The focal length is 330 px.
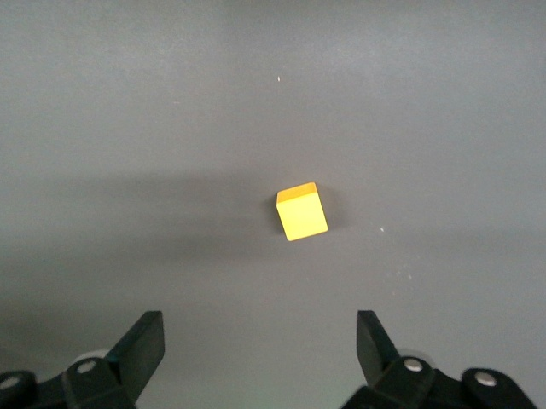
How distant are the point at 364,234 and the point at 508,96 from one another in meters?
0.238

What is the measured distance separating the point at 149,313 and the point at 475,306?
0.496 meters

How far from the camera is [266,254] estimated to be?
1.522ft

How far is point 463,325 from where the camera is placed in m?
0.493

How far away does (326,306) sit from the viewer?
0.489 m

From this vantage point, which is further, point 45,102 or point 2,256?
point 2,256

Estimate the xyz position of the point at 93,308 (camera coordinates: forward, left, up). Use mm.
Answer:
(503, 280, -157)

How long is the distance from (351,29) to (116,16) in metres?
0.267

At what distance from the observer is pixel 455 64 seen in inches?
14.87

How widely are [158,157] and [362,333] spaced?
0.359 metres

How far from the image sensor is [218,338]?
0.514 metres

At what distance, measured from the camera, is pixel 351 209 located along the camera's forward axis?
439 mm

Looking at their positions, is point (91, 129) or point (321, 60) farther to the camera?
point (91, 129)

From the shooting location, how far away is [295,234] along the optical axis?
394mm

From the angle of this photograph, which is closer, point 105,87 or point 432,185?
point 105,87

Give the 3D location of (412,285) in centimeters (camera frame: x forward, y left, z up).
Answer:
(47.3, -19.7, -11.4)

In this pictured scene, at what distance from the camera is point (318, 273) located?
471 mm

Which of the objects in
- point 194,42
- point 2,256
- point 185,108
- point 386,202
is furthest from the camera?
point 2,256

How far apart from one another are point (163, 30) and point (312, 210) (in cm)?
26.9

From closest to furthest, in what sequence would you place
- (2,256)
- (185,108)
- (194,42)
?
(194,42)
(185,108)
(2,256)

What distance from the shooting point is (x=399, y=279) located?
47.1 centimetres

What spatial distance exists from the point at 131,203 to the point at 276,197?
197 mm

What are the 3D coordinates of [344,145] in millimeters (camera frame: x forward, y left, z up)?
(412, -86, 76)
